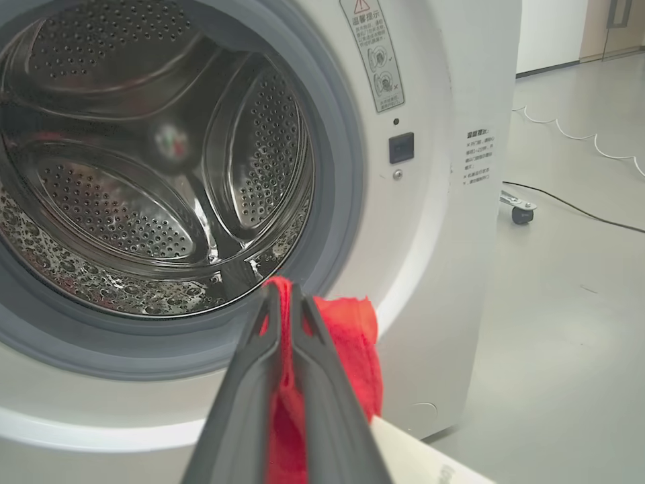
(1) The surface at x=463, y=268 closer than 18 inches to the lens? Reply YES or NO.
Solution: YES
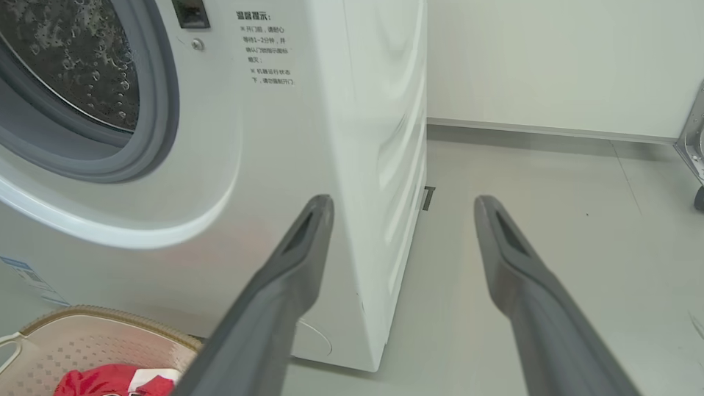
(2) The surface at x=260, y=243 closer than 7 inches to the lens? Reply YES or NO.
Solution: NO
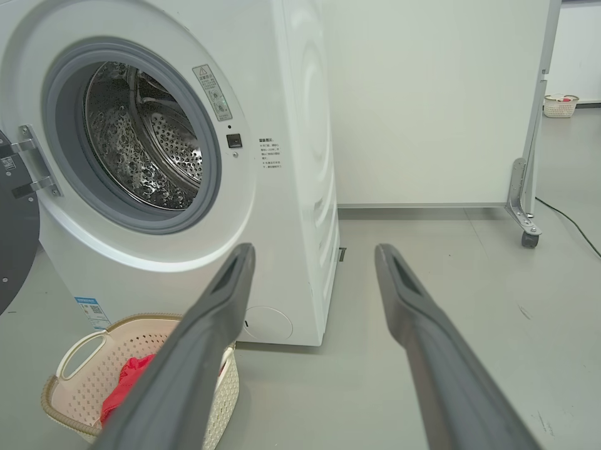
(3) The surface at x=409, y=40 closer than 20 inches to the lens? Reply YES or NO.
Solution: NO
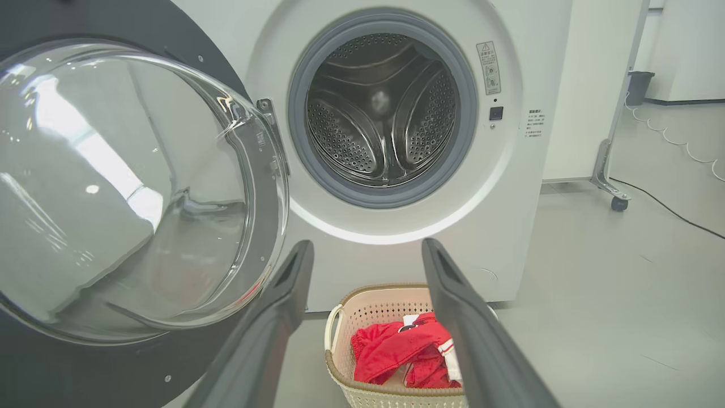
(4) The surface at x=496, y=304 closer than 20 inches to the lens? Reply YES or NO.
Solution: NO
